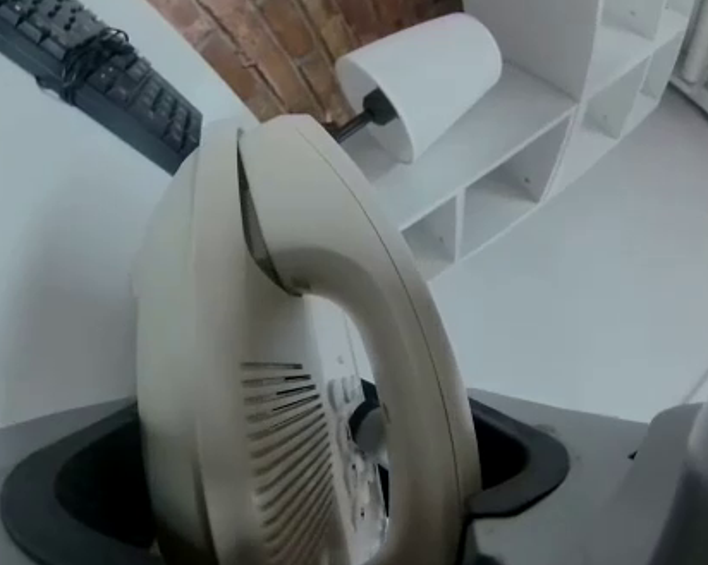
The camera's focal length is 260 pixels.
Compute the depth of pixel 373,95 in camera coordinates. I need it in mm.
It's about 281 mm away.

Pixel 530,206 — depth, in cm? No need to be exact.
About 55 cm.

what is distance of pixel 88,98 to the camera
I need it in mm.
99 mm, roughly.

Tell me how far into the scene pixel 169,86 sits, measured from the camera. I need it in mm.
196 mm from the camera.

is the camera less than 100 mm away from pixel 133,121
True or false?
false

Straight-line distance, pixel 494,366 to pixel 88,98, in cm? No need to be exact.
That's roughly 92 cm.

